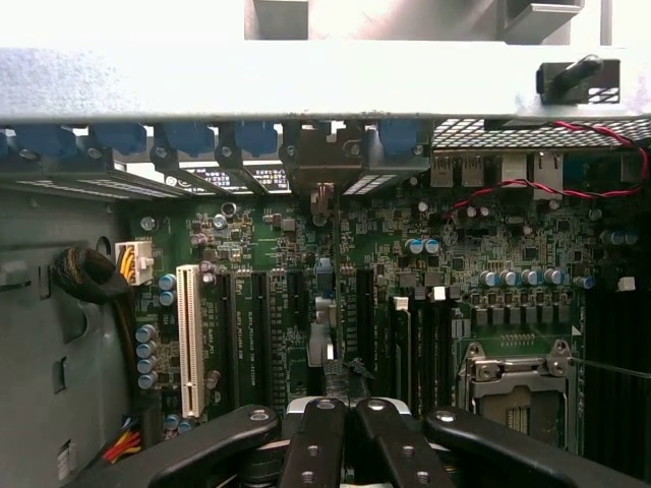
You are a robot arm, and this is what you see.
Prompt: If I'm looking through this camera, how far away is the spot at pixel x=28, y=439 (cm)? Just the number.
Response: 15.6

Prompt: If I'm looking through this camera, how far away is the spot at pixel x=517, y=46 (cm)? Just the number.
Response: 8.8

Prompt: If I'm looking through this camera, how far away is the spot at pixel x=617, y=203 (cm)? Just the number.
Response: 24.6

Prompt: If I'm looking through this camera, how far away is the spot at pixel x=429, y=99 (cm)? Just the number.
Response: 8.8

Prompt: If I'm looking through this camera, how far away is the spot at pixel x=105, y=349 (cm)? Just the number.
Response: 21.4

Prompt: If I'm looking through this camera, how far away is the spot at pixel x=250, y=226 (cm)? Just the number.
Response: 23.6

